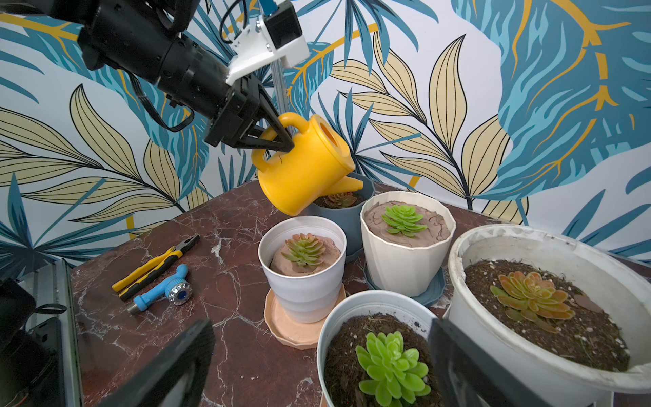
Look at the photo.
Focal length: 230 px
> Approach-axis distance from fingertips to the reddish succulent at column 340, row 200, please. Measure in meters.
0.331 m
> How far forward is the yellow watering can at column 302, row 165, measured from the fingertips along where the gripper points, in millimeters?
236 mm
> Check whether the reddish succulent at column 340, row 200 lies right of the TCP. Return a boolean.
true
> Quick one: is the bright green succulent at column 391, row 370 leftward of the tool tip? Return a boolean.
false
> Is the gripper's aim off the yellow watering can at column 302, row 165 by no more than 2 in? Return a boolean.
true
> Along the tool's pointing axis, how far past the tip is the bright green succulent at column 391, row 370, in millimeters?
54 mm
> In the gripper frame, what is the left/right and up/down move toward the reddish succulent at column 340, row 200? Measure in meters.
0.036 m right, 0.109 m down
